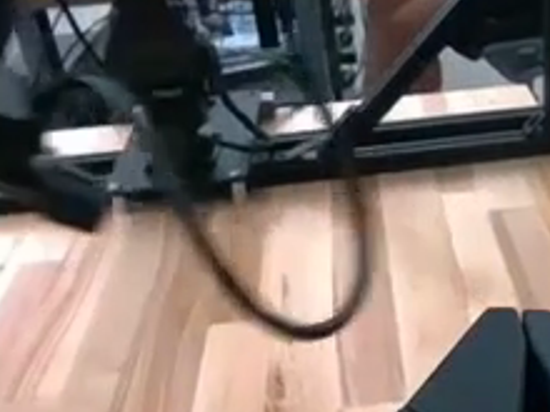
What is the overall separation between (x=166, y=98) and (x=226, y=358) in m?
0.286

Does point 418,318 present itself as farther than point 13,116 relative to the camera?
Yes

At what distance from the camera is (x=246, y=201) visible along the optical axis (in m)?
0.783

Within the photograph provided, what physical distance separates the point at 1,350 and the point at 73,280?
88 mm

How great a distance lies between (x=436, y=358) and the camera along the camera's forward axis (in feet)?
1.761

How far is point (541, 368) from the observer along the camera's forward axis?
3.20 inches

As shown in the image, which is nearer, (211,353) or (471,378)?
(471,378)

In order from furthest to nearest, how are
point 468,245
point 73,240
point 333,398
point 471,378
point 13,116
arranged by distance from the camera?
point 73,240 → point 468,245 → point 333,398 → point 13,116 → point 471,378

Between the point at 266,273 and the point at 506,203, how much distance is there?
0.220 meters

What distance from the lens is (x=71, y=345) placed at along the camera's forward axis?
2.054ft

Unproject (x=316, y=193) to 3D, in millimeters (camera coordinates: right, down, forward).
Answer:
(41, -12, 771)

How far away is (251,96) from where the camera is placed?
79.7 centimetres

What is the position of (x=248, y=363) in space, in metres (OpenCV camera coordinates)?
(-0.016, 0.108, 0.570)

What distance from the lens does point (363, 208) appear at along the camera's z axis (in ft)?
2.383

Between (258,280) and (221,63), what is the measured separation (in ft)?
0.661

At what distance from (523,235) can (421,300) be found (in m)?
0.119

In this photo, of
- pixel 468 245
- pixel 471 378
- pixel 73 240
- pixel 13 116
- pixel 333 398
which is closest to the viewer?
pixel 471 378

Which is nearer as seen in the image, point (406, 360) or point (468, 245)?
point (406, 360)

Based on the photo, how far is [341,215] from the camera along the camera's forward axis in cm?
73.0

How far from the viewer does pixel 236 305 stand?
631 mm

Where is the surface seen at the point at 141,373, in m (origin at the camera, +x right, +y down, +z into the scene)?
(-0.087, 0.114, 0.581)

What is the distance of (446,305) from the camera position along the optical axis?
58.6 cm

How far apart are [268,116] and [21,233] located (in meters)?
0.245
